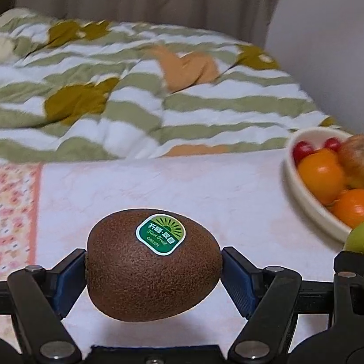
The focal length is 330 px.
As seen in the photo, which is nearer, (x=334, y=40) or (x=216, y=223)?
(x=216, y=223)

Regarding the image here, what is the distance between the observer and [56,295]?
0.103m

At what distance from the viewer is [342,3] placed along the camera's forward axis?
35.82 inches

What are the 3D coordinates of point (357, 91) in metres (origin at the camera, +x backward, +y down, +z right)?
(-0.940, -0.290, 0.577)

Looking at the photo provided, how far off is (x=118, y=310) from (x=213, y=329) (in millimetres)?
132

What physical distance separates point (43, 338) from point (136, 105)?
0.651m

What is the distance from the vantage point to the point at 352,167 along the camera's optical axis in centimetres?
35.6

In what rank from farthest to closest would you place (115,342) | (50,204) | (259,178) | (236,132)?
(236,132)
(259,178)
(50,204)
(115,342)

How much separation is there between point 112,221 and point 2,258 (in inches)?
6.30

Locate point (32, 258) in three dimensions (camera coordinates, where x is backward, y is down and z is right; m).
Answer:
(-0.245, 0.063, -0.121)

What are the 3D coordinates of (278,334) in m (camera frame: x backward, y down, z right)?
(-0.069, 0.036, 0.023)

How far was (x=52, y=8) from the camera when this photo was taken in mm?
1153

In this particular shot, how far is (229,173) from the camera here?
36.6 cm

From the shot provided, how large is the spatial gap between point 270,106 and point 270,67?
297mm

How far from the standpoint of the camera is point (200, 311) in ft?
0.803

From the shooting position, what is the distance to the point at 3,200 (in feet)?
0.912

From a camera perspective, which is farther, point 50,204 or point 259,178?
point 259,178

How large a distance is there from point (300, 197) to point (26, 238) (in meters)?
0.268

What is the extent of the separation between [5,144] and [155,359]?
2.072 feet

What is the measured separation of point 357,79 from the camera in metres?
0.929

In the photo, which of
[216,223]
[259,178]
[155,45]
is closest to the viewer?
[216,223]

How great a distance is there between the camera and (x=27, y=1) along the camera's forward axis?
1.077 metres

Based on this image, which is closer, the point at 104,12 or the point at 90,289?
the point at 90,289
